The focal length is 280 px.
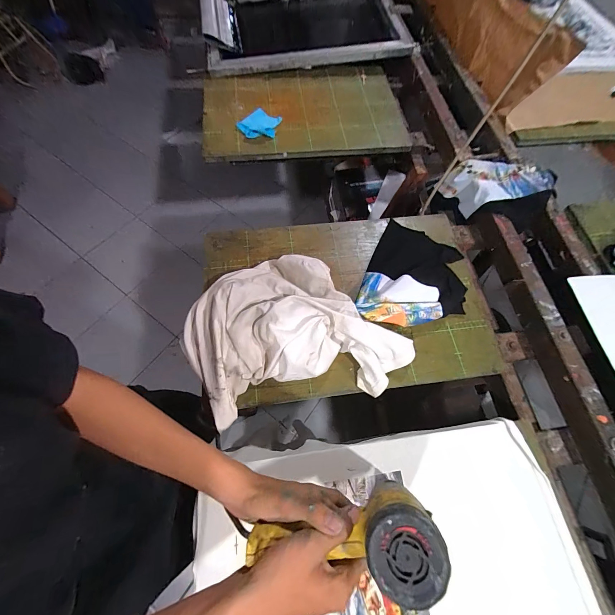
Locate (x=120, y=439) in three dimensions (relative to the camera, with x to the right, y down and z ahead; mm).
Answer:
(-218, 153, 322)

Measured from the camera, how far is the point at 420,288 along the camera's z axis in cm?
56.5

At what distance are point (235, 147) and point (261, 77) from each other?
0.278m

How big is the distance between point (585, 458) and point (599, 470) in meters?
0.023

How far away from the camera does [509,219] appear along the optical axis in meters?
0.641

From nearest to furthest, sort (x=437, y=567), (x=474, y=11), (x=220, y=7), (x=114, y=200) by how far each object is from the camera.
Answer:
(x=437, y=567) → (x=474, y=11) → (x=220, y=7) → (x=114, y=200)

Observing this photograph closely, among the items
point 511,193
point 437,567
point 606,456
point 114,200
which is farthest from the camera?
point 114,200

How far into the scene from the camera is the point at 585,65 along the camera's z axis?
3.189ft

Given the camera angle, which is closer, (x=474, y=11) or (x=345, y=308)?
(x=345, y=308)

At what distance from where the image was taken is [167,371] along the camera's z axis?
138.9 cm

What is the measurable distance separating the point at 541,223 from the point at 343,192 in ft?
2.550

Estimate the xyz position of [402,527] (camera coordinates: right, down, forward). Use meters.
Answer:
(0.084, 0.194, 0.244)

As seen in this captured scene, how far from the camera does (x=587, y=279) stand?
57.0 cm

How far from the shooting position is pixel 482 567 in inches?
17.96

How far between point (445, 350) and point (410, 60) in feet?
3.003

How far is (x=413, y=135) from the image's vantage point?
0.801m

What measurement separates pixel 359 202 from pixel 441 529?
3.692 ft

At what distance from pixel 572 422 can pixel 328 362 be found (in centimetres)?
46.3

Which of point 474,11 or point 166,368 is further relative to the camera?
point 166,368

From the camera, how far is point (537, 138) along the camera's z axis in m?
0.822

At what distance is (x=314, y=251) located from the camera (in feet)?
2.072

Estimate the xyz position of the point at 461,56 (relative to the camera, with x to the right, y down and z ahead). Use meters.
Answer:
(0.479, -0.780, 0.858)

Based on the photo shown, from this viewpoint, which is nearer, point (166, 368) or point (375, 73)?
point (375, 73)
